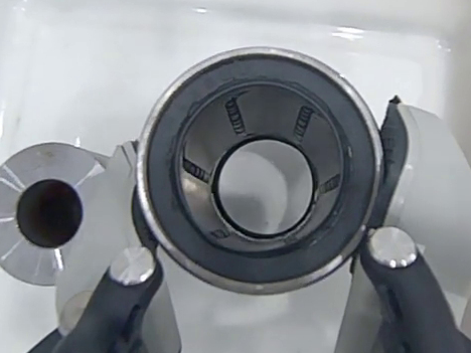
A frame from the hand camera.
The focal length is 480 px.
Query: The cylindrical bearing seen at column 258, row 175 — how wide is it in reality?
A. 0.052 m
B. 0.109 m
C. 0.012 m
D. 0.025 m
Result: A. 0.052 m
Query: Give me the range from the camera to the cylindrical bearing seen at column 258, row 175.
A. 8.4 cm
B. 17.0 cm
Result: B. 17.0 cm
